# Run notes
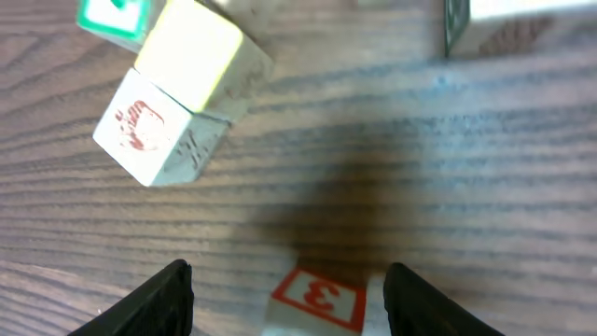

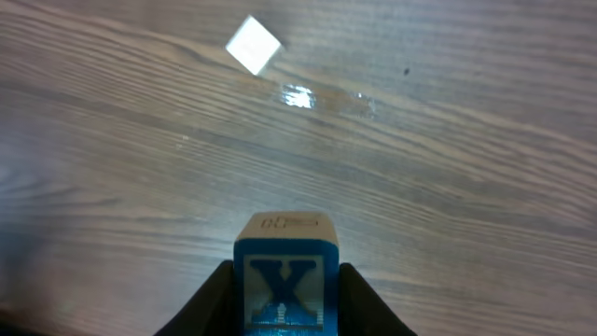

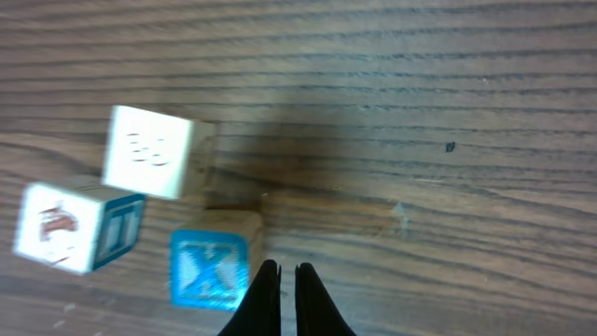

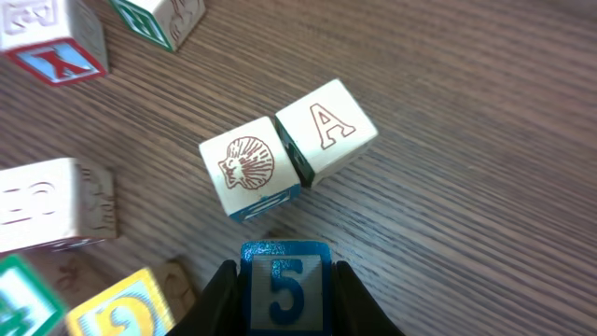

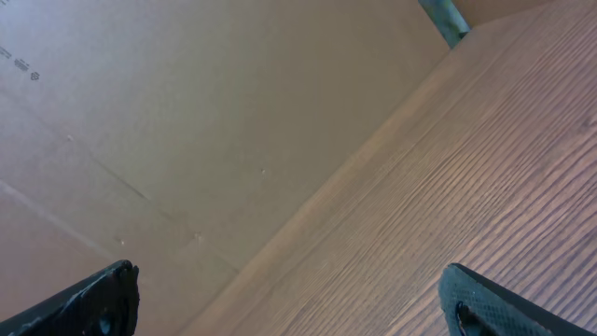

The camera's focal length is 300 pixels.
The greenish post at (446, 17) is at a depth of 25.0 inches.
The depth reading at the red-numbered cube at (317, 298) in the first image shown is 3.9 inches.
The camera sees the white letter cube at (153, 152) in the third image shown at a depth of 4.4 inches.
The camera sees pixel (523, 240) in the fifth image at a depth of 9.9 inches.
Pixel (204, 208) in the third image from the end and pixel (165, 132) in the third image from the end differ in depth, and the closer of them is pixel (165, 132) in the third image from the end.
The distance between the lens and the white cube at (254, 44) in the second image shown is 8.7 inches.
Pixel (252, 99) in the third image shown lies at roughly 5.4 inches from the camera.
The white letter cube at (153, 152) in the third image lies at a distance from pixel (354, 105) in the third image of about 3.3 inches.
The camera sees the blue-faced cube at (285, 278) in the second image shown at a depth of 3.2 inches.
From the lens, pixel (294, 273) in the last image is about 19.0 inches away.
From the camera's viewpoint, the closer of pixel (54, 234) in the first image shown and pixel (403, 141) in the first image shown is pixel (403, 141) in the first image shown.
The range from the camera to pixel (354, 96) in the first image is 4.5 inches.
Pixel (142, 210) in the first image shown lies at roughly 5.5 inches from the camera.
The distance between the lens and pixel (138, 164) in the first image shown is 4.1 inches.
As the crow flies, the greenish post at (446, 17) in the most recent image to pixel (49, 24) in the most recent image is 29.4 inches.
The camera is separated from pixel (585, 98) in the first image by 3.8 inches.
